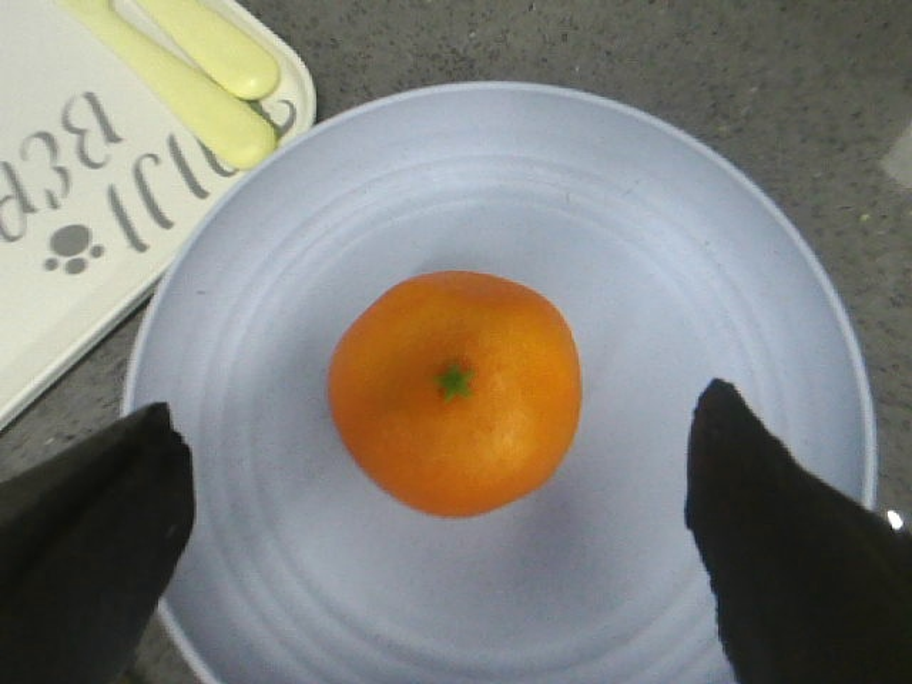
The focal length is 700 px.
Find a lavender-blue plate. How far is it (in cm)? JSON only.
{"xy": [684, 230], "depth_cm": 23.8}
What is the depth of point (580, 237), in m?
0.244
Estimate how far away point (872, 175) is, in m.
0.252
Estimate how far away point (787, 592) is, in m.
0.079
